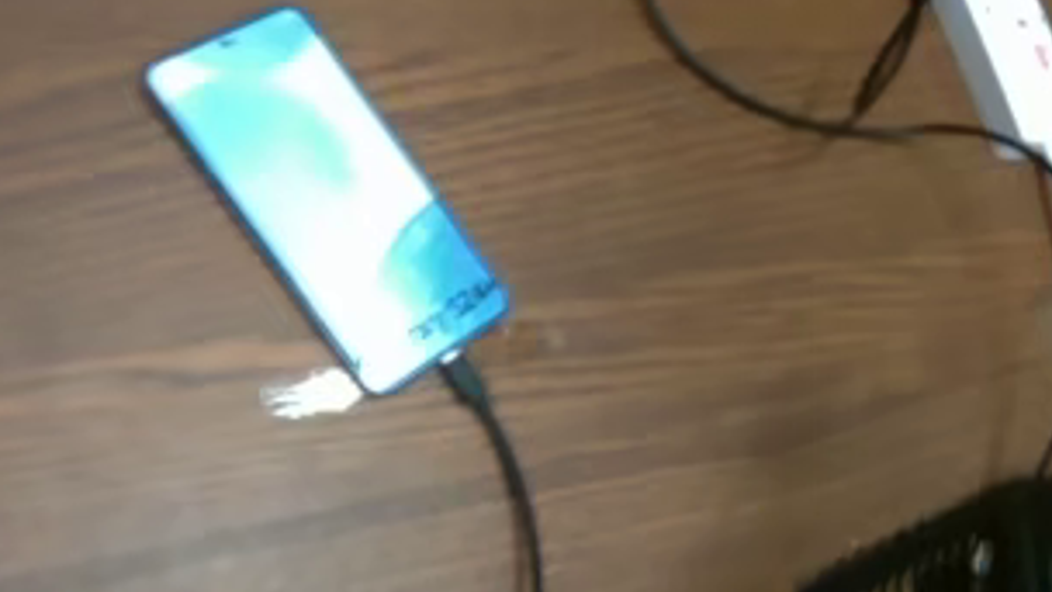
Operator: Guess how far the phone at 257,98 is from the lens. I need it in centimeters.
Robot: 45.1
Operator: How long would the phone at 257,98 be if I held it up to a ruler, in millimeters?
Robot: 156
